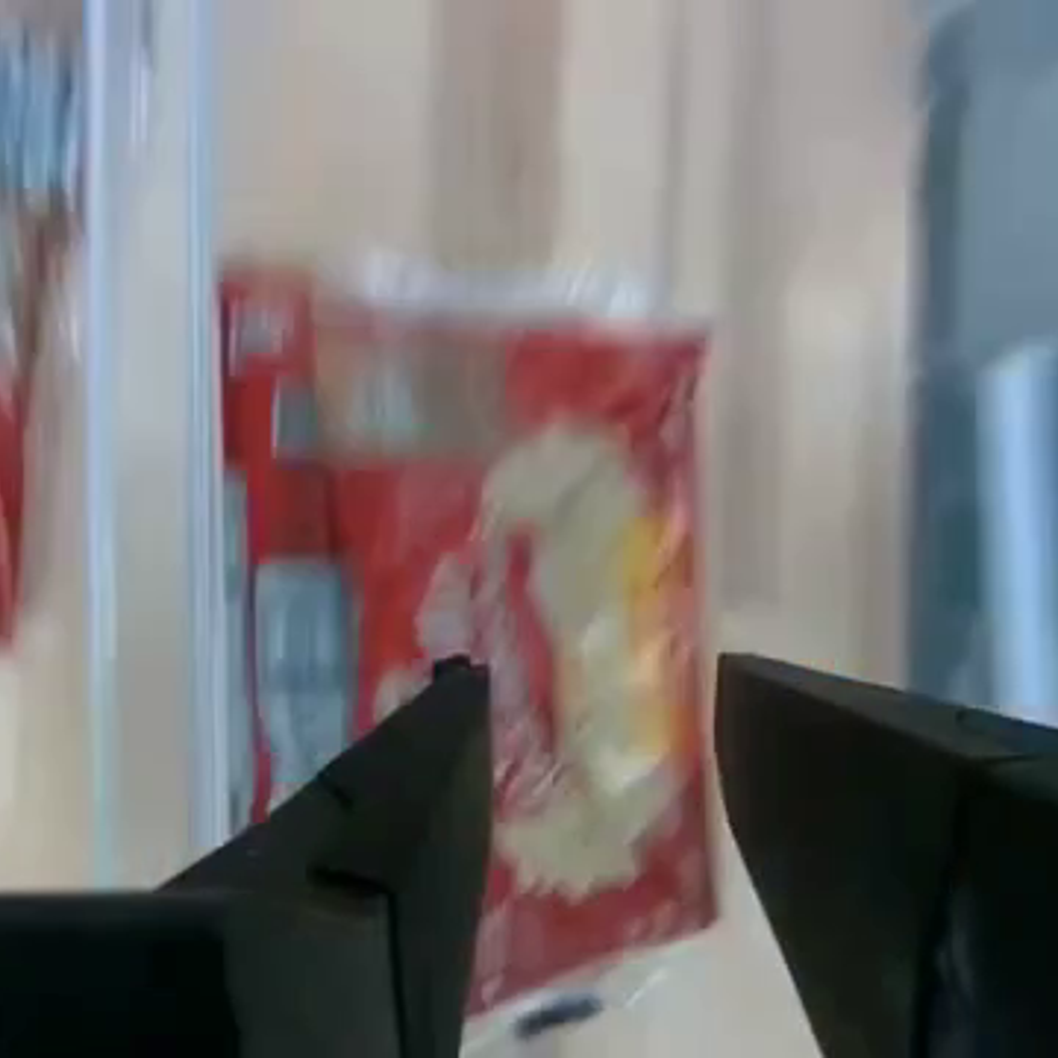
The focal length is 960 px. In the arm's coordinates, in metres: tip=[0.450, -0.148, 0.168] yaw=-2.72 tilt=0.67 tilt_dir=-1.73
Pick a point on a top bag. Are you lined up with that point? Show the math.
Top bag: pixel (506, 615)
Going straight down, the gripper lands at: (313, 716)
Gap right in the picture: about 0.056 m
Gap up in the picture: about 0.029 m
Picture right, in the arm's axes = (cos(yaw), sin(yaw)) = (cos(-2.72), sin(-2.72)) = (-0.912, -0.409)
Picture up, in the arm's axes = (-sin(yaw), cos(yaw)) = (0.409, -0.912)
Move = gap right * picture right + gap up * picture up = 0.056 * (-0.912, -0.409) + 0.029 * (0.409, -0.912) = (-0.039, -0.049) m
Target = tip + move = (0.450, -0.148) + (-0.039, -0.049) = (0.411, -0.197) m
Distance to move = sqrt((-0.039)^2 + (-0.049)^2) = 0.063 m
Lined up (within 0.02 m)? 0.063 >= 0.02, so no
